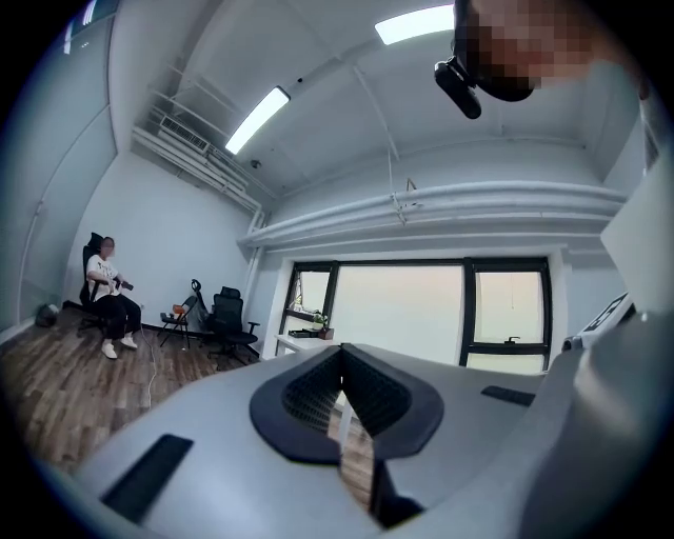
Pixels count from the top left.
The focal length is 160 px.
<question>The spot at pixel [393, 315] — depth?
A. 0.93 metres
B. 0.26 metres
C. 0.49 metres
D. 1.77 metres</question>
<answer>D. 1.77 metres</answer>
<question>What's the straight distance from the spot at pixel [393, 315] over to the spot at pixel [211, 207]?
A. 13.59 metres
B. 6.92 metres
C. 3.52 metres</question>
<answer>C. 3.52 metres</answer>
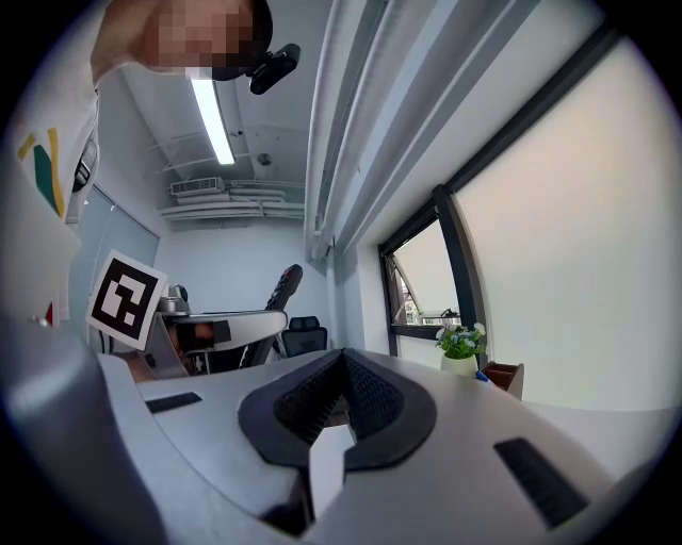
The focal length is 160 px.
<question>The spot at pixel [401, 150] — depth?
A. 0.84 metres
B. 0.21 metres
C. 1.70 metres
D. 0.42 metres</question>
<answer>A. 0.84 metres</answer>
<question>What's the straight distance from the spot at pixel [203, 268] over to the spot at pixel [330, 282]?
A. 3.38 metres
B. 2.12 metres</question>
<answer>B. 2.12 metres</answer>
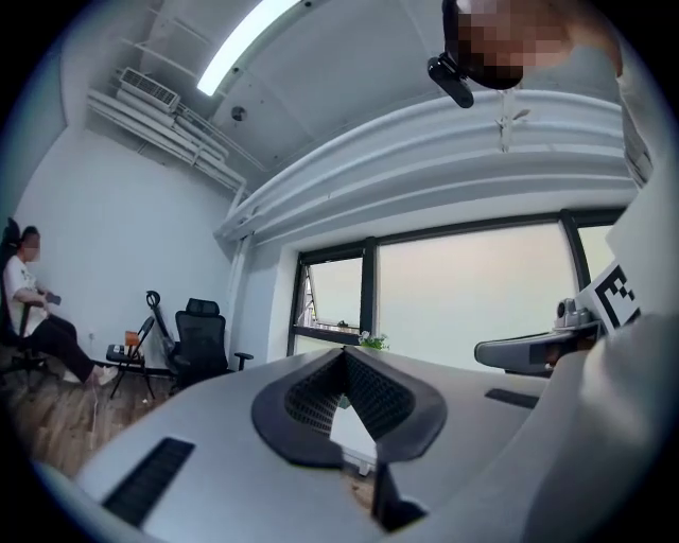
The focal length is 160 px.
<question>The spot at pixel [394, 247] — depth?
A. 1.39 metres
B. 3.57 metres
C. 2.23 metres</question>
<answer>A. 1.39 metres</answer>
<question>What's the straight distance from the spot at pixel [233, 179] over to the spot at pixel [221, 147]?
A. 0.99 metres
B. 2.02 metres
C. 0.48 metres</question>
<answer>C. 0.48 metres</answer>
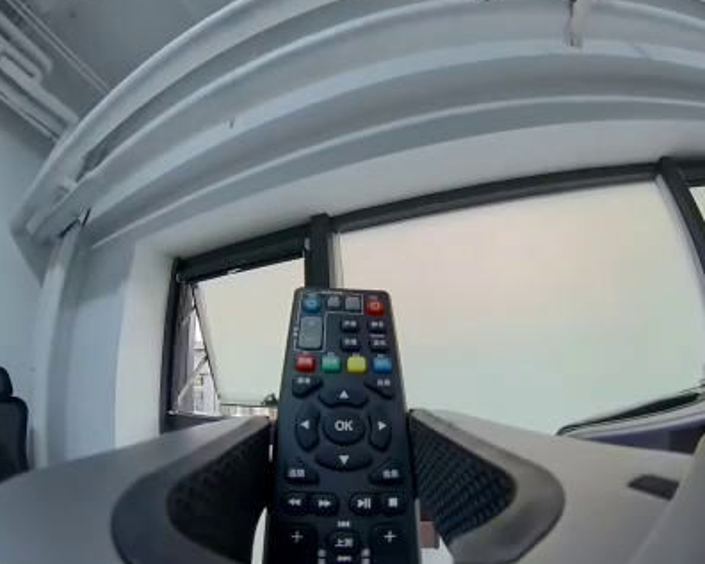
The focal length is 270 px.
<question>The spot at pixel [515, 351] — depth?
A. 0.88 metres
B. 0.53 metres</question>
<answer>A. 0.88 metres</answer>
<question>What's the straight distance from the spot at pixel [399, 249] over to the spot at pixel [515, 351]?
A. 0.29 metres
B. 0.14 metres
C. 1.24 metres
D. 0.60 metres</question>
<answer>D. 0.60 metres</answer>
